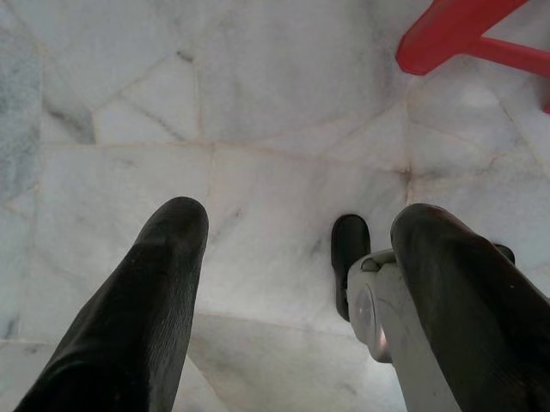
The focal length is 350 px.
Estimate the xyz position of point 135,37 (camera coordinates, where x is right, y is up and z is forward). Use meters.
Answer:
(-0.260, 0.311, 0.619)

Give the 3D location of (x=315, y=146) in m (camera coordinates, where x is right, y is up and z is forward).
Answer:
(0.067, 0.113, 0.629)

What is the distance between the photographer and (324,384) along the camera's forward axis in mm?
651

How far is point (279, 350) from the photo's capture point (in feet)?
2.12

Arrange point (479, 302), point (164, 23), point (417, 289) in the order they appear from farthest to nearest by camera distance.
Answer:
1. point (164, 23)
2. point (417, 289)
3. point (479, 302)

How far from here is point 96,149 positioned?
0.63 m

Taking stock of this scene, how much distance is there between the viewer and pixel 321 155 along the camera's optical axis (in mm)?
630

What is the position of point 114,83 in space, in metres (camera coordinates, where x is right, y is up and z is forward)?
(-0.299, 0.228, 0.624)

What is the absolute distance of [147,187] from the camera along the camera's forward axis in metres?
0.64

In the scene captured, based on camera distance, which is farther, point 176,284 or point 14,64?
point 14,64

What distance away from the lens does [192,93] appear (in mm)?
625

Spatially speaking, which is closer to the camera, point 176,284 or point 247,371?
point 176,284

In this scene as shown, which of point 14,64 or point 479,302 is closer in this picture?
point 479,302

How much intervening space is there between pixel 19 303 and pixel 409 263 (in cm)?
79.0

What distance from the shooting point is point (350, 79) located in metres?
0.62

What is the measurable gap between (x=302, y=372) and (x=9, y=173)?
665 mm

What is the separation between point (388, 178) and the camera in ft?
2.08

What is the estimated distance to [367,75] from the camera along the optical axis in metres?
0.62

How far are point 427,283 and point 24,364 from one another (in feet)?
2.73

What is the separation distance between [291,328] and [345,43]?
532 millimetres

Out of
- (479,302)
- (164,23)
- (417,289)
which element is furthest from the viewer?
(164,23)

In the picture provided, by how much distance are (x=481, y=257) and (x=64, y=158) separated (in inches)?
28.49

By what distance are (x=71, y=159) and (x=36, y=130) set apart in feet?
0.27
